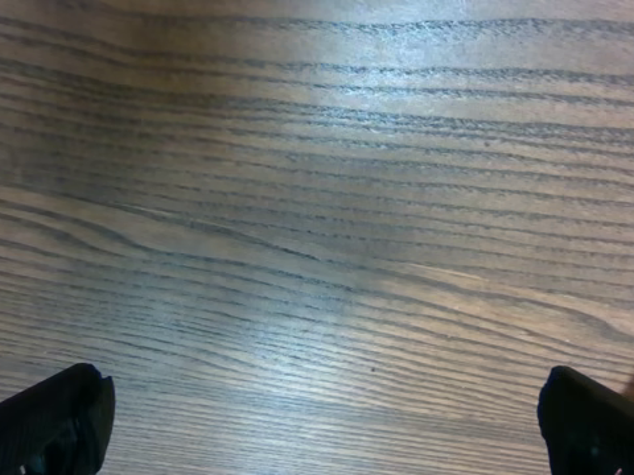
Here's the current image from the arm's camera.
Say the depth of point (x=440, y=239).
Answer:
16.3 cm
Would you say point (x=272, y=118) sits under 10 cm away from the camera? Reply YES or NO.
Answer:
NO
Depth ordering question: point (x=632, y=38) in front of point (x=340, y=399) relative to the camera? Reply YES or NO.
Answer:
YES
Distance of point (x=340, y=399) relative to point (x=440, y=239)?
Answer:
8.5 cm
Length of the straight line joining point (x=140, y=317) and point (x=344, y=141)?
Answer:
10.2 cm
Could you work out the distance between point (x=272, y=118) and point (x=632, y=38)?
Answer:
12.0 cm
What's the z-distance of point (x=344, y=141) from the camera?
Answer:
14.5 cm
